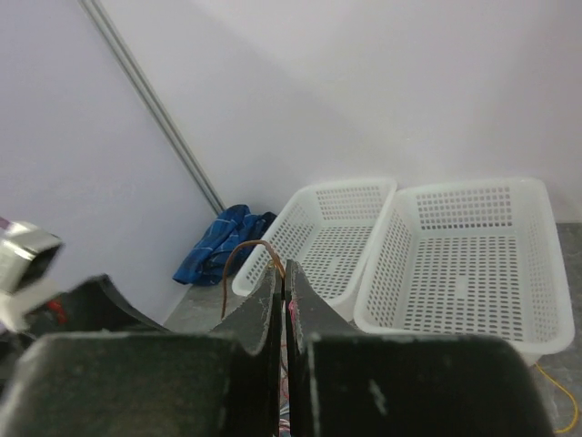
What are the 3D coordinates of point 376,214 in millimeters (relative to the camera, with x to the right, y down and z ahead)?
(201, -12, 819)

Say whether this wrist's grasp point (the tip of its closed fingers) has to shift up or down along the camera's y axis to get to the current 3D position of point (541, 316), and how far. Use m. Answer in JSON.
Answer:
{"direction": "down", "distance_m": 0.113}

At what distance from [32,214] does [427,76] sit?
80.2 cm

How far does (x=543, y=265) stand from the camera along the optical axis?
0.511m

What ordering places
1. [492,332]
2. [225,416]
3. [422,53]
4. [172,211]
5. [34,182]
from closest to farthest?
[225,416] → [492,332] → [422,53] → [34,182] → [172,211]

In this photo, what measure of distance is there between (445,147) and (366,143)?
0.155 m

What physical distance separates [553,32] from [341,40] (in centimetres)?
31.3

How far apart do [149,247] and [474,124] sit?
0.791m

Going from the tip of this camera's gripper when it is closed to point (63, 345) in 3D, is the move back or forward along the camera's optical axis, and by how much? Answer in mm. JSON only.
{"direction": "back", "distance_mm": 115}

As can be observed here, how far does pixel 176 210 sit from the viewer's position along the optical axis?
0.995 m

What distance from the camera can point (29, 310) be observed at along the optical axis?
0.268 meters

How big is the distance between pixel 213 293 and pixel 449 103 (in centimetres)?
66.7

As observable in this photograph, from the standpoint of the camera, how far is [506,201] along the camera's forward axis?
64.2 centimetres

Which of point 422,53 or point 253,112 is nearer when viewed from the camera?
point 422,53

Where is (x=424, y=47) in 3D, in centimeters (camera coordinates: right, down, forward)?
(22.1, -28.1, 57.7)

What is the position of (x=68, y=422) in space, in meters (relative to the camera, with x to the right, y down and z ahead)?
(-0.018, 0.017, 0.029)

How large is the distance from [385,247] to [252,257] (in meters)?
0.279

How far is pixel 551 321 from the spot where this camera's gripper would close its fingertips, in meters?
0.455

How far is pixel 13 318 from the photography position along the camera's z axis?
25.6 cm

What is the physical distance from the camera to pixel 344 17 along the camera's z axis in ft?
1.970

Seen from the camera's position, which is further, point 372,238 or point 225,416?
point 372,238

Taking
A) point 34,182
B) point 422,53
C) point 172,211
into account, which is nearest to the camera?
point 422,53

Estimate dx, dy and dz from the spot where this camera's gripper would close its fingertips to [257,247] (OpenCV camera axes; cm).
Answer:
(-6.7, 3.9, 62.2)

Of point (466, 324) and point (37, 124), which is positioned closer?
point (466, 324)

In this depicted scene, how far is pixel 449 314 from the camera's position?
22.77 inches

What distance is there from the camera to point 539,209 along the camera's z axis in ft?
1.856

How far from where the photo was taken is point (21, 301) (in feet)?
0.877
